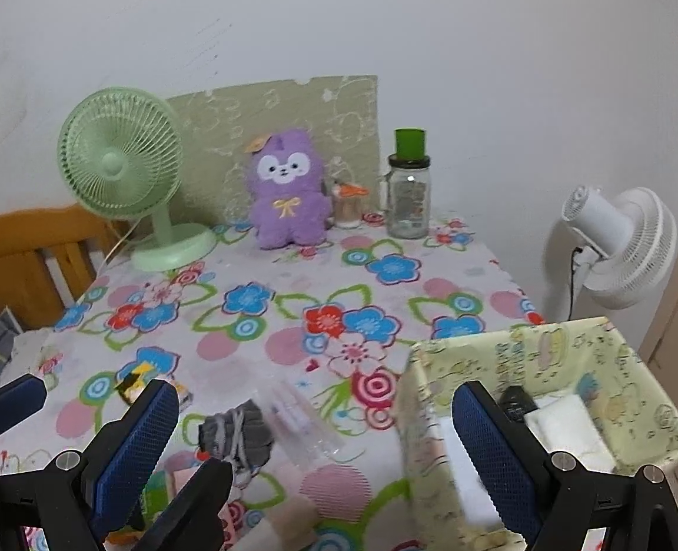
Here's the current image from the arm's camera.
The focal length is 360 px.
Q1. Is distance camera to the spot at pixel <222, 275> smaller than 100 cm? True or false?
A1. True

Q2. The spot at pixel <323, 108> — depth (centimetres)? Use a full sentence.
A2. The spot at pixel <323, 108> appears at a camera distance of 63.9 cm.

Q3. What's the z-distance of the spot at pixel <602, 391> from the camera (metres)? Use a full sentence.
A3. From the lens, the spot at pixel <602, 391> is about 0.248 m away.

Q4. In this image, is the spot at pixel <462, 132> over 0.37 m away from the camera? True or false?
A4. True

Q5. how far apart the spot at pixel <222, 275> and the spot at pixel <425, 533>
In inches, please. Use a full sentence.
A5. The 3D distance between the spot at pixel <222, 275> and the spot at pixel <425, 533> comes to 18.5 in.

